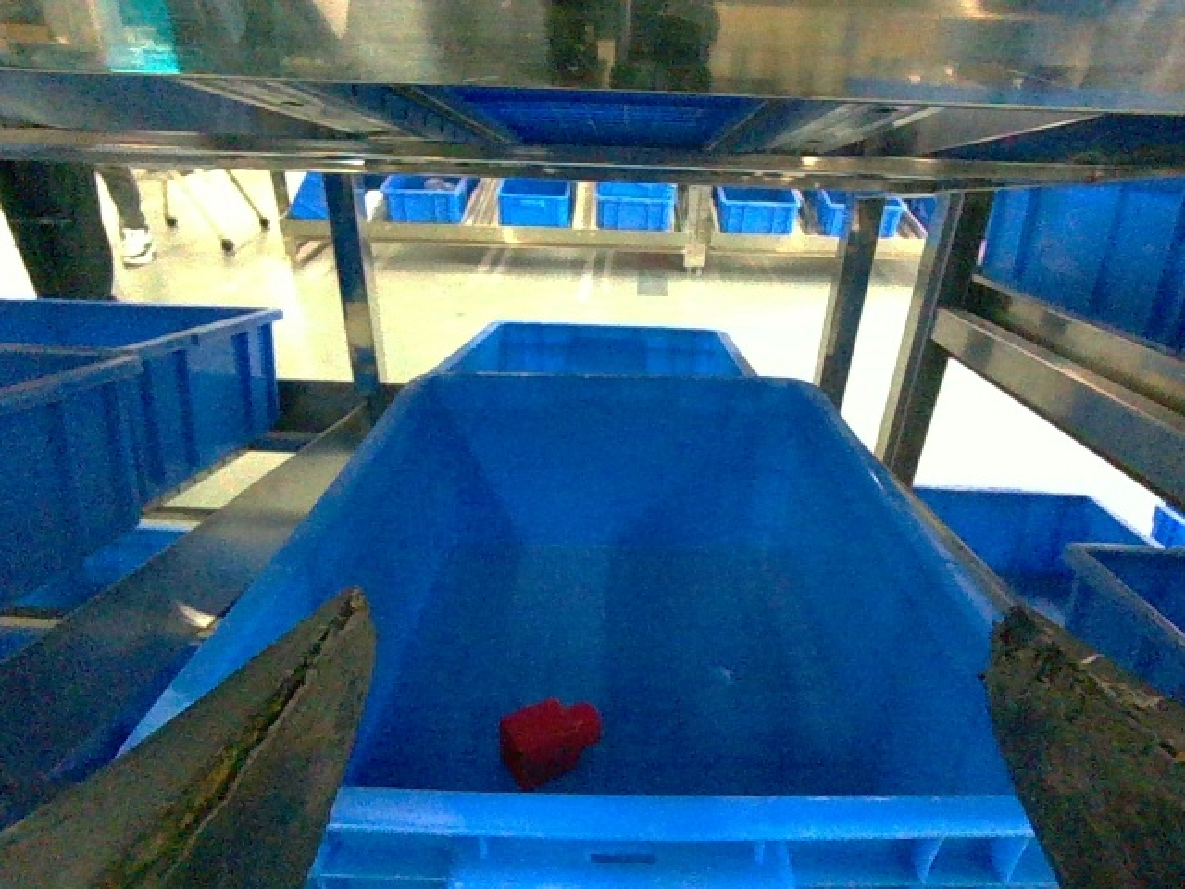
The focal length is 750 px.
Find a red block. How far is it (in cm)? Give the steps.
Location: (548, 736)
Edge pixels: (505, 758), (600, 717)
Size in the image = sqrt((600 - 505)^2 + (758 - 717)^2) = 103 px
Real size: about 6.0 cm
Depth = focal length * real size / size in the image = 750 * 6.0 / 103 = 43.7 cm
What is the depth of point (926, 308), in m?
0.941
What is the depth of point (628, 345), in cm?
104.7
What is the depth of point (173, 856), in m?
0.062
